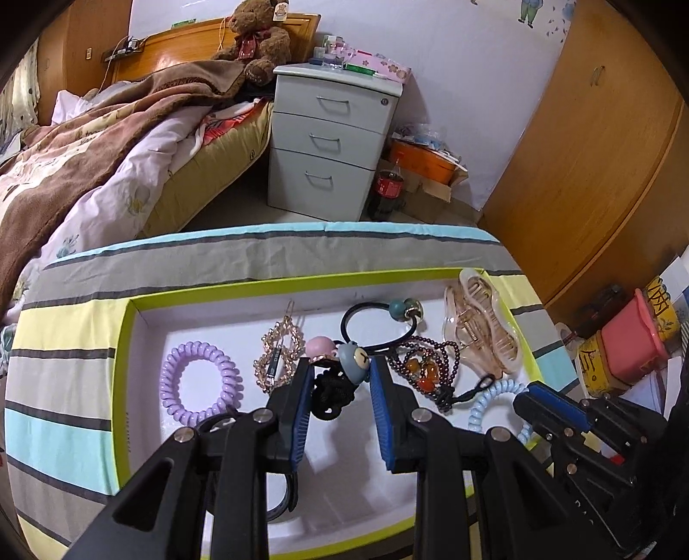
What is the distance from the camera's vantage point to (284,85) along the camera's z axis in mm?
619

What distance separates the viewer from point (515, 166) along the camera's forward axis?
36.33 inches

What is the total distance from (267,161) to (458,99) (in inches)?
35.41

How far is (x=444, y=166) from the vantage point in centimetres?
95.6

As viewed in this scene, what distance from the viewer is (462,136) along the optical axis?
0.999 metres

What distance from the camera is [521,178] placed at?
2.829ft

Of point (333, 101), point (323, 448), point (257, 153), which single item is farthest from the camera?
point (257, 153)

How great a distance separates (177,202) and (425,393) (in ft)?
2.099

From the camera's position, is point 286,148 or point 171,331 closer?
point 171,331

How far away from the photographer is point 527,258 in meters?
0.756

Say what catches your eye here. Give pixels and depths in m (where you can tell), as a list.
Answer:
- green-rimmed white tray (129, 345): 0.120 m
- gold hair clip (280, 353): 0.160 m
- purple coil tie (198, 379)
- black beaded tie (379, 319)
- dark bead bracelet (424, 366)

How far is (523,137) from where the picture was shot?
84.8cm

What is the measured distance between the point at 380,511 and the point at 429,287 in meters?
0.168

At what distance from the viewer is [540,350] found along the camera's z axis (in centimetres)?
21.5

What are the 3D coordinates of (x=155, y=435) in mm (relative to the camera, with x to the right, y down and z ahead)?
(-109, 82, 112)

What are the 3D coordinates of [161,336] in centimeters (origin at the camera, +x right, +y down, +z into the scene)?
(-12.2, 2.7, 14.9)

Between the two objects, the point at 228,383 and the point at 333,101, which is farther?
the point at 333,101

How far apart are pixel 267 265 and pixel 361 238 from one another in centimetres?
9.2
